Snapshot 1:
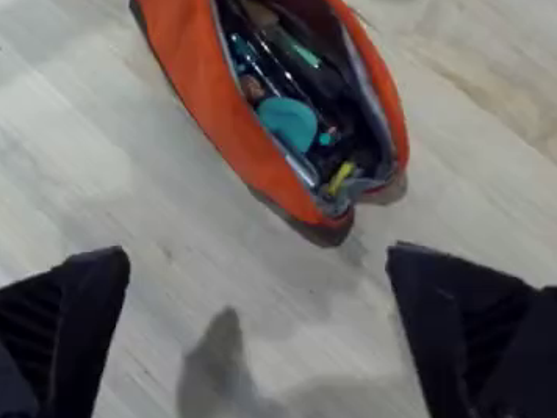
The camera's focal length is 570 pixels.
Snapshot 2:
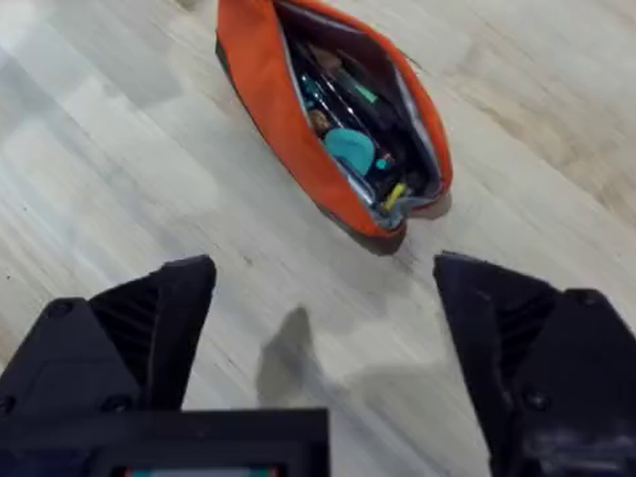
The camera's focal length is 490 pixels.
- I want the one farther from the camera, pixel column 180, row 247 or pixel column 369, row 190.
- Pixel column 180, row 247 is farther.
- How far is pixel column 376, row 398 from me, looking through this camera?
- I'd say 349 mm.
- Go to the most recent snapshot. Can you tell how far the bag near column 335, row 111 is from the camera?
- It's roughly 357 mm from the lens.
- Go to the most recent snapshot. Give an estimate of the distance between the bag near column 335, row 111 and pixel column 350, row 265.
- Looks like 115 mm.
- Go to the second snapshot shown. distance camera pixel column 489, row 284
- Depth: 145 mm.
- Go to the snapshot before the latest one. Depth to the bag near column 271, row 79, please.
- Roughly 360 mm from the viewpoint.
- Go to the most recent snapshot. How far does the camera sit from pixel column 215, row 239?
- That's 383 mm.
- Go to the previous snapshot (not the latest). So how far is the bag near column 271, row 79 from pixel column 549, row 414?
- Just about 288 mm.
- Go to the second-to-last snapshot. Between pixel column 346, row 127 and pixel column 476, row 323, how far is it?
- 240 mm or so.
